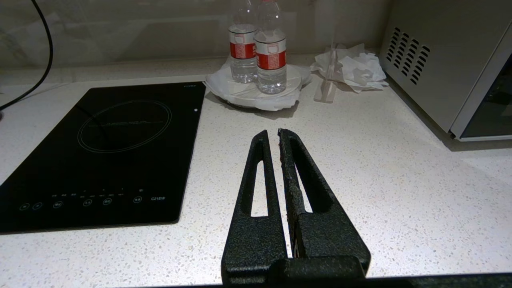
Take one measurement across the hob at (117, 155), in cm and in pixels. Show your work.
Actual size ≈ 32.1 cm
Endpoints: (21, 162), (192, 151)
Apparent size = sqrt((192 - 21)^2 + (162 - 151)^2) = 171 px
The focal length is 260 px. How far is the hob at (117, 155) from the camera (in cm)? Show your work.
Depth = focal length * actual size / apparent size = 260 * 32.1 / 171 = 48.8 cm
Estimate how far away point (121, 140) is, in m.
0.52
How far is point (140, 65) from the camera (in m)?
0.72
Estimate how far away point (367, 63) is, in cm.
65.3
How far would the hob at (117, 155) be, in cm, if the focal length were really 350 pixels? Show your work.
Depth = focal length * actual size / apparent size = 350 * 32.1 / 171 = 65.7 cm
